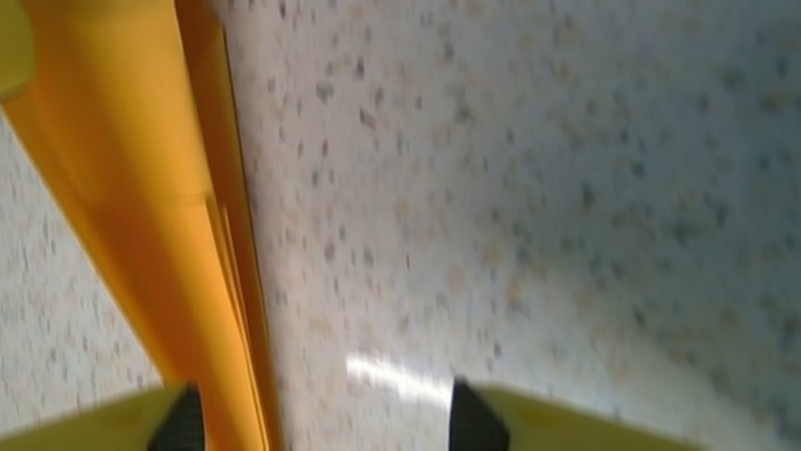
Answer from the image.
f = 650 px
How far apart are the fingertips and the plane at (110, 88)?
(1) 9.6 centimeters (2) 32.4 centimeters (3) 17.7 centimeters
1
